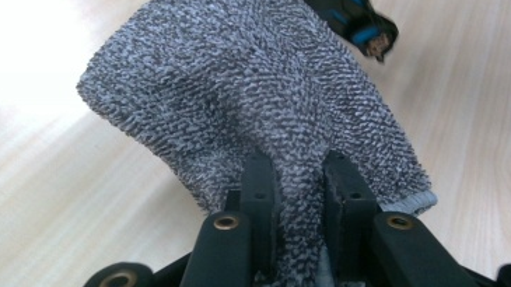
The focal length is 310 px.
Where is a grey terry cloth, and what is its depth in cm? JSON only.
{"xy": [223, 77], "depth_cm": 9.9}
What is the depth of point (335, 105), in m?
0.106
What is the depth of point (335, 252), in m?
0.081
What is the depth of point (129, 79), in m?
0.103
